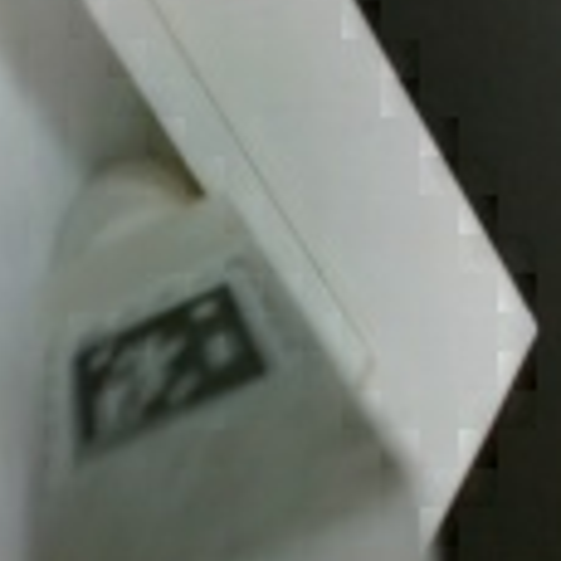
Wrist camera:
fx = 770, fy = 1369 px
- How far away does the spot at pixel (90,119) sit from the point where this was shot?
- 13.8 cm
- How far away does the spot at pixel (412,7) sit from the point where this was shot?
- 15.0 cm
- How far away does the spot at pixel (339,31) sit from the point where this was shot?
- 11.8 cm
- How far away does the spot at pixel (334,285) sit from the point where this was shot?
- 12.4 cm
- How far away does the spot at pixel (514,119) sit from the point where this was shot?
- 15.9 cm
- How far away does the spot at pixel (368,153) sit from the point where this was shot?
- 12.2 cm
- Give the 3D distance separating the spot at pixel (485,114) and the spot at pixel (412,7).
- 2.0 cm
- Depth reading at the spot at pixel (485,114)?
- 15.7 cm
